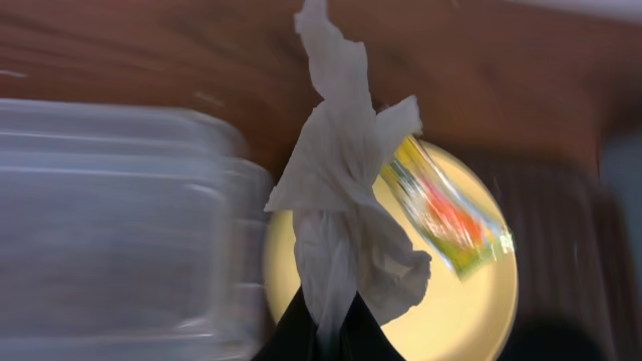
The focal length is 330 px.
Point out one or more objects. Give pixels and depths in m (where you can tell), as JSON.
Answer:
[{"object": "round yellow plate", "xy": [456, 307], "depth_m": 0.252}, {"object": "crumpled white tissue", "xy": [345, 191]}]

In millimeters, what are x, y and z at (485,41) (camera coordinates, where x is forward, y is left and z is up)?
(327, -163, 141)

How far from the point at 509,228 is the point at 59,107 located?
1.249 ft

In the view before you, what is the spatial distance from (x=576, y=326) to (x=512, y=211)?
104 mm

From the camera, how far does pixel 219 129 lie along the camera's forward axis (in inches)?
10.45

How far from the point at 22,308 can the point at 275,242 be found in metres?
0.172

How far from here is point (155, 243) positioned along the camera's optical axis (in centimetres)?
23.5

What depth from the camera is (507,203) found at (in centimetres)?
28.4

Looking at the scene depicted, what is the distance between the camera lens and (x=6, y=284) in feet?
0.710

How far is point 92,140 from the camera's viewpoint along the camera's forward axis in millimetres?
249

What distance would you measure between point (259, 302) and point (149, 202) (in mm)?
110

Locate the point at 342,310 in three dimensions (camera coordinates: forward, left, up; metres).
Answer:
(0.071, -0.004, -0.028)

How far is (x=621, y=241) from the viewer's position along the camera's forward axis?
0.916ft

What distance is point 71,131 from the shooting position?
0.249 meters

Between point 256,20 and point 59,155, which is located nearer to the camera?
point 59,155

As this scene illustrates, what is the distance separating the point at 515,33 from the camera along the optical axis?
1.098ft

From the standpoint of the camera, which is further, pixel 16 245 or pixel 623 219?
pixel 623 219

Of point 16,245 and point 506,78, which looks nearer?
point 16,245
